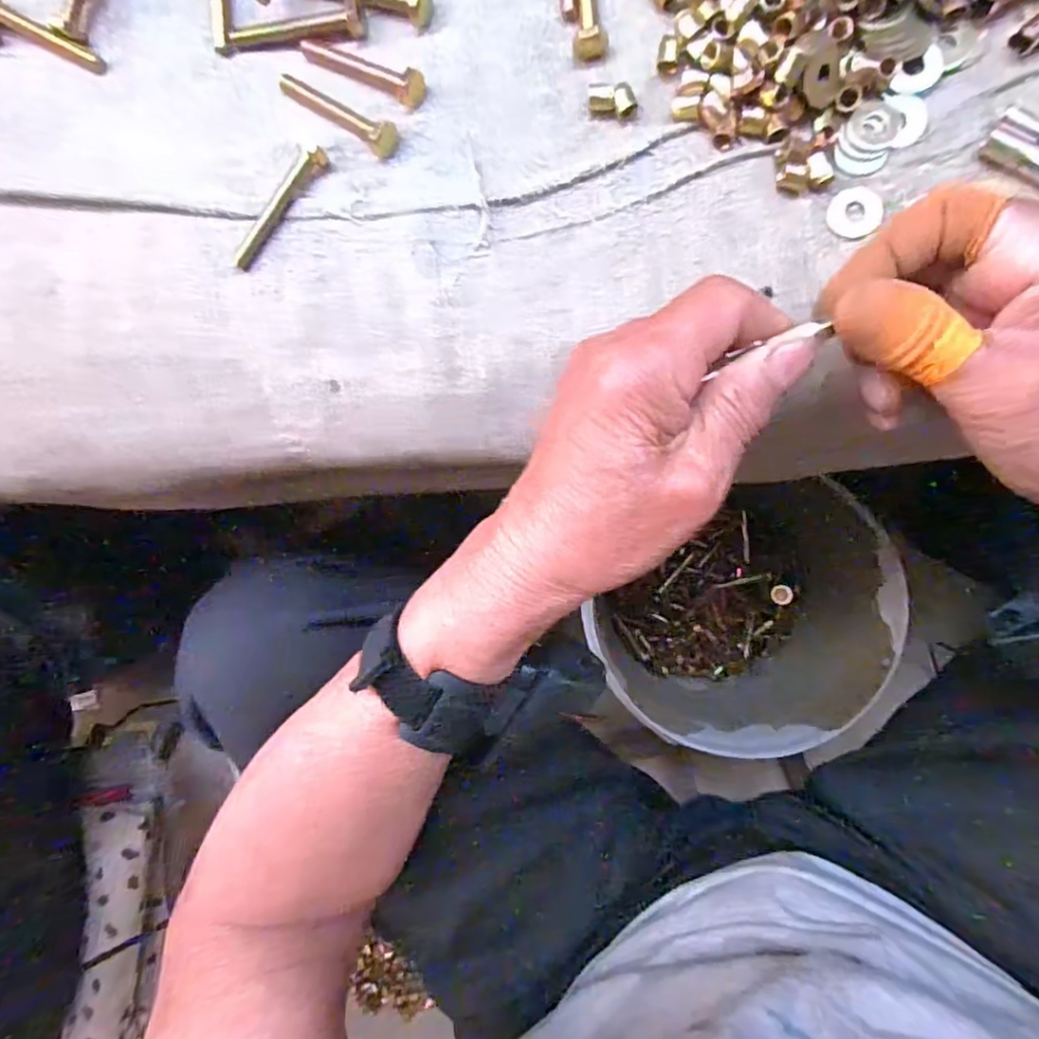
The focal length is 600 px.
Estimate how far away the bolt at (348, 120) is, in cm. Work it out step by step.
Edges: (281, 74), (395, 152)
Real size: about 6.3 cm
Size in the image = sqrt((395 - 281)^2 + (152 - 74)^2) = 138 px
Distance = focal length * real size / size in the image = 600 * 6.3 / 138 = 27.4 cm
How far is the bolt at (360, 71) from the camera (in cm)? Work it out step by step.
Edges: (304, 41), (425, 99)
Real size: about 6.0 cm
Size in the image = sqrt((425 - 304)^2 + (99 - 41)^2) = 134 px
Distance = focal length * real size / size in the image = 600 * 6.0 / 134 = 26.9 cm
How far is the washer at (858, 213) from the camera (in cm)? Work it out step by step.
Edges: (825, 213), (884, 213)
Real size: about 2.4 cm
Size in the image = 884 - 825 = 59 px
Distance = focal length * real size / size in the image = 600 * 2.4 / 59 = 24.4 cm
